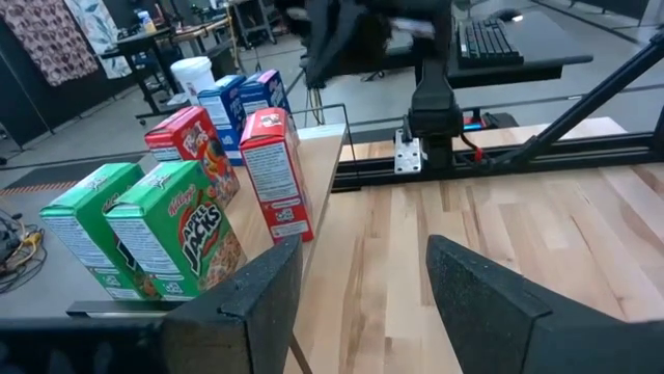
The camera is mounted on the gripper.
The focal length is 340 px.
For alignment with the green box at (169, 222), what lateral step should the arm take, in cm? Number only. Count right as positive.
-13.5

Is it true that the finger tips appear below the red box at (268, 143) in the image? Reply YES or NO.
YES

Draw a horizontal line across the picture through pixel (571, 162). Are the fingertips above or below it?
below

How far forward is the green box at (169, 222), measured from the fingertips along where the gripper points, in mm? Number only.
131

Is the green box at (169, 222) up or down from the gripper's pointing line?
down

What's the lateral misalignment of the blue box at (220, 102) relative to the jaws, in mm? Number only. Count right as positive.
-171

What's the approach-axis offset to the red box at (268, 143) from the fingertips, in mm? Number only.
187

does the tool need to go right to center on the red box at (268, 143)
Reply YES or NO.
NO

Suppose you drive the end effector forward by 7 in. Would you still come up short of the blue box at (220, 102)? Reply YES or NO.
YES

